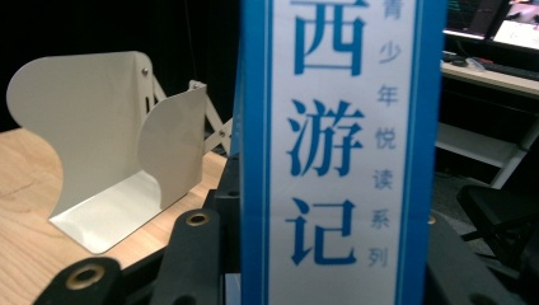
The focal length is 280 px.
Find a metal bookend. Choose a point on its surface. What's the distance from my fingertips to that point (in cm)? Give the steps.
Where the fingertips would meet: at (290, 173), depth ≈ 11.2 cm
Metal bookend: at (126, 139), depth ≈ 36.2 cm
Ahead = object depth - fingertip depth = 36.2 - 11.2 = 25.0 cm
Right of the fingertips ≈ -19.6 cm
Down from the fingertips ≈ -2.7 cm
Distance = sqrt(ahead^2 + right^2 + down^2) = sqrt(25.0^2 + (-19.6)^2 + (-2.7)^2) = 31.9 cm
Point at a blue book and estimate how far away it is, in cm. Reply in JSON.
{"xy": [340, 66], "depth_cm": 4.9}
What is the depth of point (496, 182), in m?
1.522
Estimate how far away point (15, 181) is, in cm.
34.8
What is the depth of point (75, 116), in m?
0.291
